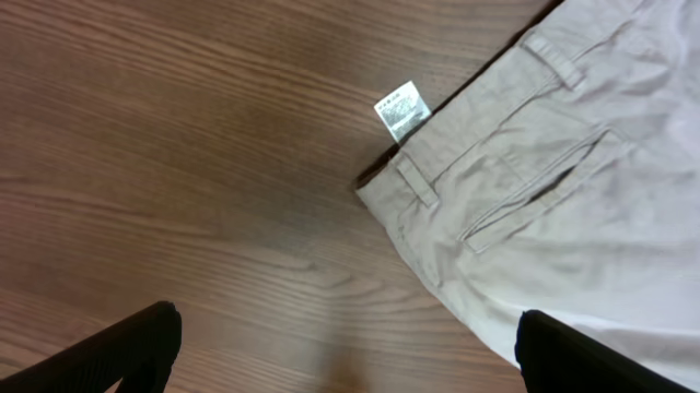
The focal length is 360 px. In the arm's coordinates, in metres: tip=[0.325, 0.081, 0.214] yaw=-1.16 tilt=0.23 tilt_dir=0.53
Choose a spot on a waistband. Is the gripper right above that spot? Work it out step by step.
Waistband: at (536, 69)
Spot straight below the gripper: (357, 179)
Error right in the picture ≈ 0.140 m
Error up in the picture ≈ 0.092 m
Picture right, in the arm's axes = (cos(yaw), sin(yaw)) = (cos(-1.16), sin(-1.16)) = (0.399, -0.917)
Picture up, in the arm's axes = (-sin(yaw), cos(yaw)) = (0.917, 0.399)
Move = error right × picture right + error up × picture up = 0.140 × (0.399, -0.917) + 0.092 × (0.917, 0.399) = (0.140, -0.092) m
Goal = tip + move = (0.325, 0.081) + (0.140, -0.092) = (0.465, -0.011) m
Distance to move = √(0.140² + (-0.092)²) = 0.168 m
Lined up (within 0.02 m)? 0.168 ≥ 0.02, so no
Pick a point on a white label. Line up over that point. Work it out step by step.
White label: at (401, 109)
Spot straight below the gripper: (357, 179)
Error right in the picture ≈ 0.036 m
Error up in the picture ≈ 0.060 m
Picture right, in the arm's axes = (cos(yaw), sin(yaw)) = (cos(-1.16), sin(-1.16)) = (0.399, -0.917)
Picture up, in the arm's axes = (-sin(yaw), cos(yaw)) = (0.917, 0.399)
Move = error right × picture right + error up × picture up = 0.036 × (0.399, -0.917) + 0.060 × (0.917, 0.399) = (0.069, -0.009) m
Goal = tip + move = (0.325, 0.081) + (0.069, -0.009) = (0.394, 0.072) m
Distance to move = √(0.069² + (-0.009)²) = 0.070 m
Lined up already (within 0.02 m)? 0.070 ≥ 0.02, so no
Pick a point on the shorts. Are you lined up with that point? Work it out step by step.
Shorts: at (533, 198)
Spot straight below the gripper: (357, 179)
Error right in the picture ≈ 0.152 m
Error up in the picture ≈ -0.014 m
Picture right, in the arm's axes = (cos(yaw), sin(yaw)) = (cos(-1.16), sin(-1.16)) = (0.399, -0.917)
Picture up, in the arm's axes = (-sin(yaw), cos(yaw)) = (0.917, 0.399)
Move = error right × picture right + error up × picture up = 0.152 × (0.399, -0.917) + (-0.014) × (0.917, 0.399) = (0.048, -0.145) m
Goal = tip + move = (0.325, 0.081) + (0.048, -0.145) = (0.373, -0.064) m
Distance to move = √(0.048² + (-0.145)²) = 0.153 m
Lined up (within 0.02 m)? 0.153 ≥ 0.02, so no
